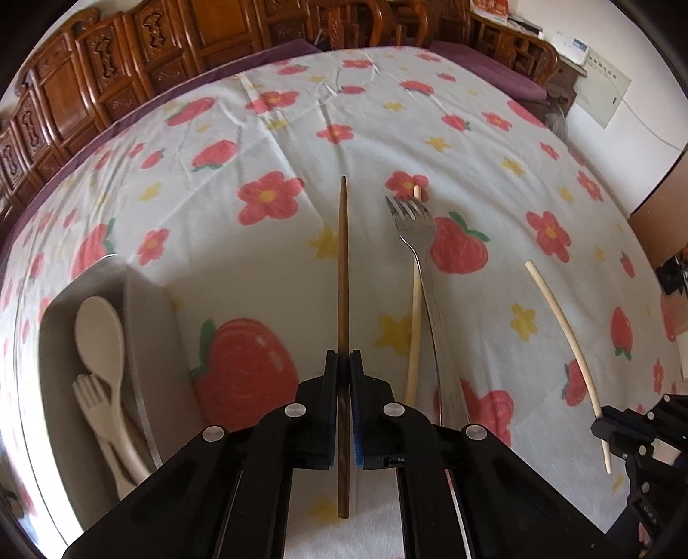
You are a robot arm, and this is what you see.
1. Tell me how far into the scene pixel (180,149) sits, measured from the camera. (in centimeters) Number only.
23.0
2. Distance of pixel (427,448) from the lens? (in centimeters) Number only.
6.1
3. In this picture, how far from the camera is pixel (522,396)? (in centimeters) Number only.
13.2
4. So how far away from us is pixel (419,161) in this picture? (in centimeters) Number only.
20.6
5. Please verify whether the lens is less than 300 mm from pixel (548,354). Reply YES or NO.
YES
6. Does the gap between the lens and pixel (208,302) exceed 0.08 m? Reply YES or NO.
YES
